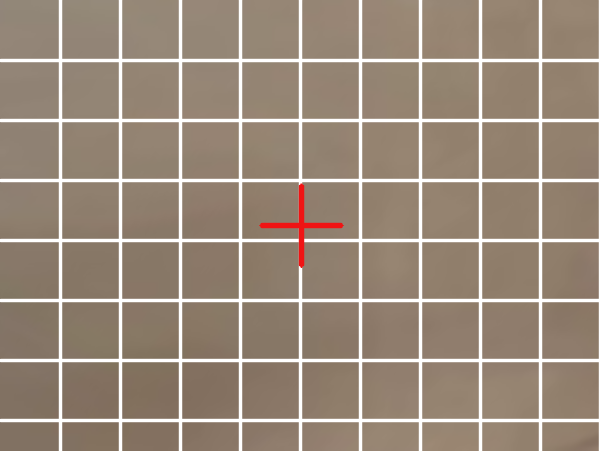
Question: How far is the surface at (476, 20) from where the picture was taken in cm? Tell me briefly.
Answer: Around 36.5 centimeters.

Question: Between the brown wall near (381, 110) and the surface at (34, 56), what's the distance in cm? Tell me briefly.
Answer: Approximately 15.4 centimeters.

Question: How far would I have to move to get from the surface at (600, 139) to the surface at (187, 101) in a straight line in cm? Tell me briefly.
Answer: That's roughly 23.3 centimeters.

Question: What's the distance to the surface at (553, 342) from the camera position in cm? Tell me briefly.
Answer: I'd estimate 54.1 centimeters.

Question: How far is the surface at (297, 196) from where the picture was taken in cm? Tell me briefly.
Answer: 40.5 centimeters.

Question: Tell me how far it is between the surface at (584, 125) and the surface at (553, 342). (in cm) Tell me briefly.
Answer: Best guess: 18.7 centimeters.

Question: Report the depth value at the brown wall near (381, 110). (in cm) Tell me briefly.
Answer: Maybe 38.4 centimeters.

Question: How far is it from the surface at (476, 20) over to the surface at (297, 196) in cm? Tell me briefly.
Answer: Estimated: 12.5 centimeters.

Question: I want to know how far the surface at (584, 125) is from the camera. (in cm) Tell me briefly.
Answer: I'd say 42.1 centimeters.

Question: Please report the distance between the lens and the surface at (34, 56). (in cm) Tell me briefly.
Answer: It's 33.1 centimeters away.

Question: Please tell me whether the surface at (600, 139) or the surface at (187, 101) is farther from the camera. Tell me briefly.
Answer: the surface at (600, 139)

